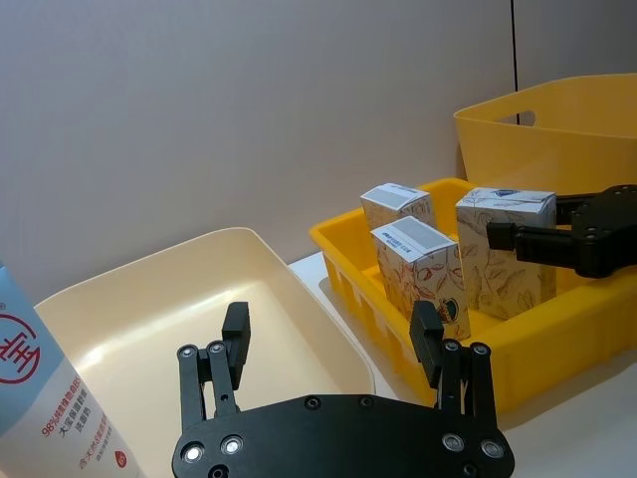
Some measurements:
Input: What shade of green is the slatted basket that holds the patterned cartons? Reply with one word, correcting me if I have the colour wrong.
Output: Yellow
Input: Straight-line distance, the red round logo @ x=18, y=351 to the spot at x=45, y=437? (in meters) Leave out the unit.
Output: 0.046
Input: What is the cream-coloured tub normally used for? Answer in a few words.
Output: Holding or storing items
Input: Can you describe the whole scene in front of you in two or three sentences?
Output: A black two-fingered gripper reaches over a white surface, with an empty cream-coloured tub on the left and a yellow basket holding three patterned cartons on the right. Another black gripper reaches in from the right beside one of the cartons, and a larger yellow bin stands behind the basket. A blue and white package with red and dark printing leans into view at the left, and a plain grey wall fills the background.
